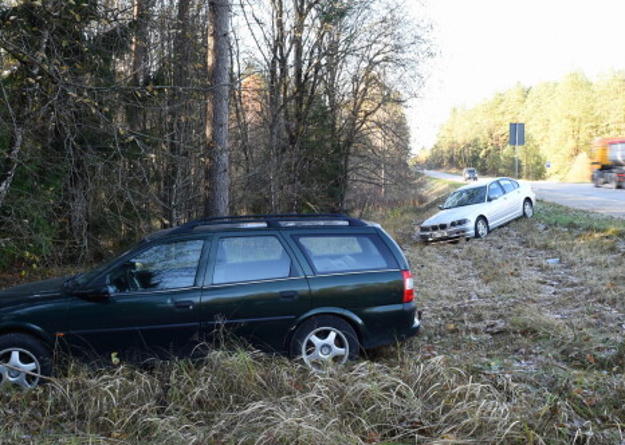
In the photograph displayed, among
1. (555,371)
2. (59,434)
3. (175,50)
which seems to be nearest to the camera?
(59,434)

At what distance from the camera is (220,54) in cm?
1031

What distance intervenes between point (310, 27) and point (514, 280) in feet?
36.8

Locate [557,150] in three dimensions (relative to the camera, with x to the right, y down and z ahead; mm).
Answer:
(32698, -9590, 75029)

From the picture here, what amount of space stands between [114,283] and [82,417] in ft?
4.24

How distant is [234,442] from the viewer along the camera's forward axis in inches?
157

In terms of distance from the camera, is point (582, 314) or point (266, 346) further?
point (582, 314)

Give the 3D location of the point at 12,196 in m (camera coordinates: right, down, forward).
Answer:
(-4.47, -0.40, 8.73)

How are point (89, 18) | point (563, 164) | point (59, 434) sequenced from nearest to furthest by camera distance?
point (59, 434)
point (89, 18)
point (563, 164)

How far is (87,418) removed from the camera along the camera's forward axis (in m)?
4.74

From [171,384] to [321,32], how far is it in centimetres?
1505

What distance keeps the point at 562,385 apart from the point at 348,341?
2.04 metres

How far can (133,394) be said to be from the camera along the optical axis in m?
4.95

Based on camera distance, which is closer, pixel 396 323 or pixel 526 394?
pixel 526 394

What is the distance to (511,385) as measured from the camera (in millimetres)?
4789

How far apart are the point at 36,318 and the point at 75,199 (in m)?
4.91

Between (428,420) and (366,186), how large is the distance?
22154 millimetres

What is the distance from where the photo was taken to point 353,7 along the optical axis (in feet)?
58.7

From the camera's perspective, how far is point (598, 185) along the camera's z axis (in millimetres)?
35919

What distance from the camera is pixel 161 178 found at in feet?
44.3

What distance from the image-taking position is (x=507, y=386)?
4.87 meters

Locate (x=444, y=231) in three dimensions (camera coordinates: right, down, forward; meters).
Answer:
(3.70, 0.24, 15.93)

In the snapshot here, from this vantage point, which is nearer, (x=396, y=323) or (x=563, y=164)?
(x=396, y=323)
